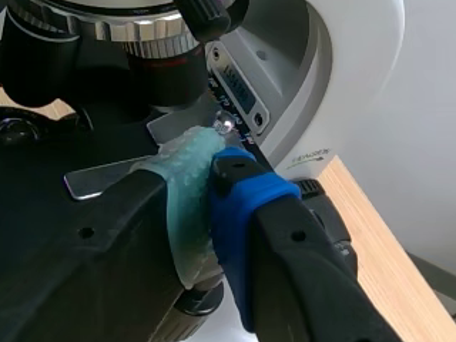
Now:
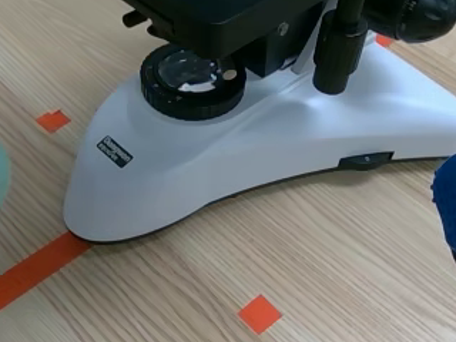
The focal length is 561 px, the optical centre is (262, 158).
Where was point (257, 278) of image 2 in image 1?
out of view
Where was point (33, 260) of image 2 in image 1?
out of view
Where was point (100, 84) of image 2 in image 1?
out of view
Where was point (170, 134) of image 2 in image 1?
out of view
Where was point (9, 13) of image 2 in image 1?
out of view
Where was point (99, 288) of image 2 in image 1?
out of view
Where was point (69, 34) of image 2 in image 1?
out of view
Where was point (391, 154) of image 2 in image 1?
out of view
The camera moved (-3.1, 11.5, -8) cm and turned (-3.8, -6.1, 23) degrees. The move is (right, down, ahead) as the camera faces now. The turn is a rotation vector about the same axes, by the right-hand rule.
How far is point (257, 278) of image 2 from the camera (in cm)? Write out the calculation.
Match in image 1: out of view, so can't triangulate
Depth by eye ≈ 35.0 cm
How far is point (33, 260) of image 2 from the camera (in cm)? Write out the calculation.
Match in image 1: out of view, so can't triangulate
Depth by eye ≈ 34.0 cm
